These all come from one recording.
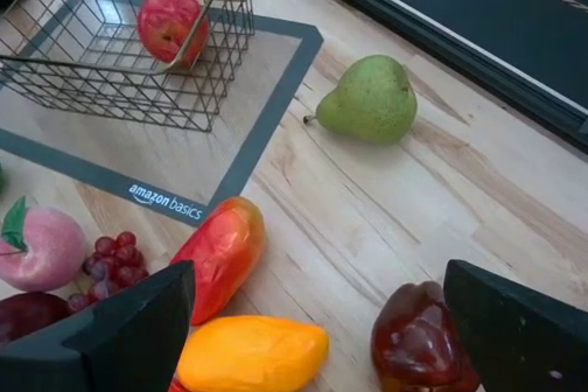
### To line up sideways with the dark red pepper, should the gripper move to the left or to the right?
right

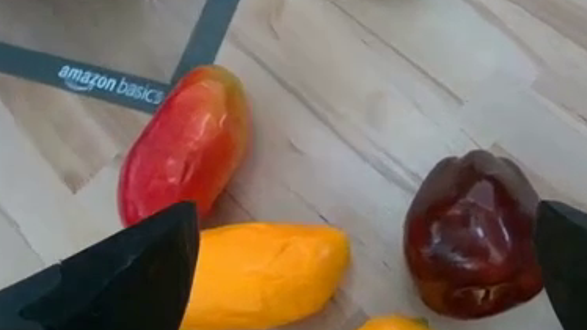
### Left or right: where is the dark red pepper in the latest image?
right

